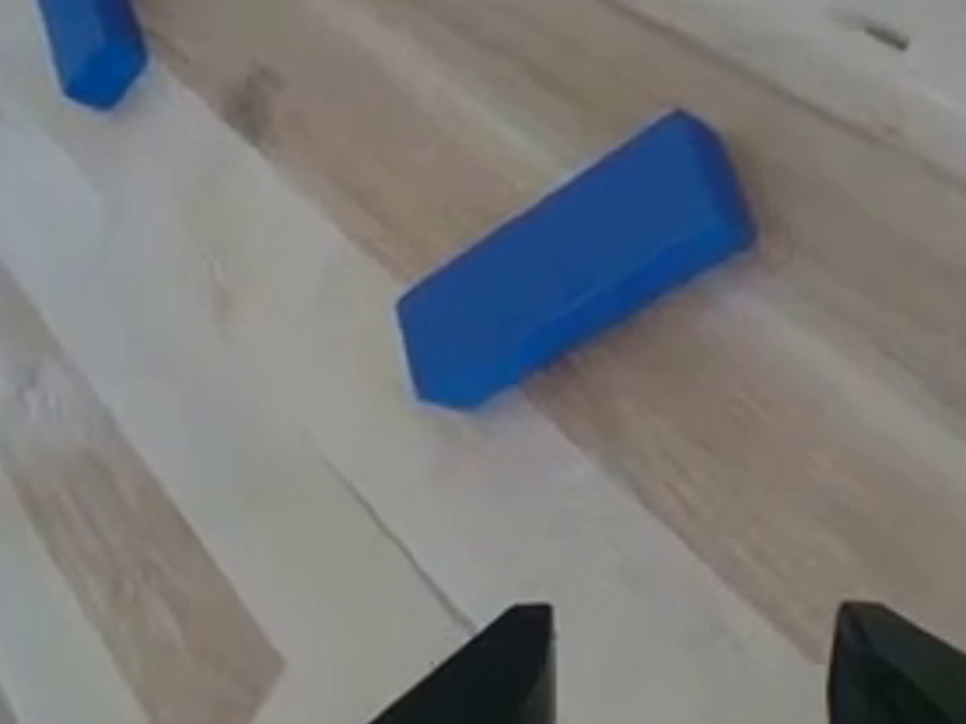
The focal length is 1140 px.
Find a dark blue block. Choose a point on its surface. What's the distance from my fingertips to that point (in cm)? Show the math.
Where the fingertips would meet: at (696, 655), depth ≈ 10.9 cm
Dark blue block: at (638, 222), depth ≈ 20.9 cm
Ahead = object depth - fingertip depth = 20.9 - 10.9 = 10.0 cm
Right of the fingertips ≈ -0.1 cm
Down from the fingertips ≈ -6.3 cm
Distance = √(ahead² + right² + down²) = √(10.0² + (-0.1)² + (-6.3)²) = 11.8 cm
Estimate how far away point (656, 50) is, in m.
0.229
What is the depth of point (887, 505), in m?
0.187
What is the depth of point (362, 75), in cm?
28.2
